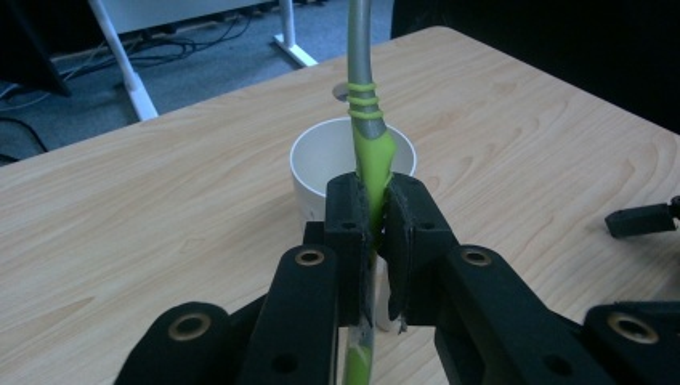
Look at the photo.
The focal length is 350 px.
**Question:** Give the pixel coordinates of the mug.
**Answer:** <321, 166>

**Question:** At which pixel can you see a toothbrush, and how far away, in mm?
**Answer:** <369, 166>, 99 mm

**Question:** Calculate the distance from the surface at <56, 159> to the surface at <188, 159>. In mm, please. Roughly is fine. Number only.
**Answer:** 130

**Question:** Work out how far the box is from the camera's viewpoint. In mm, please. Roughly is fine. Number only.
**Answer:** not visible

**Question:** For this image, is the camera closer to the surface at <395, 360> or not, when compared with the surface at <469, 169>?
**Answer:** yes

